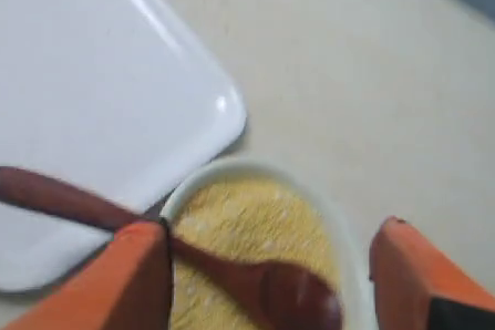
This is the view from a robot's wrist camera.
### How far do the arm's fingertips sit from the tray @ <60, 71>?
Around 23 centimetres.

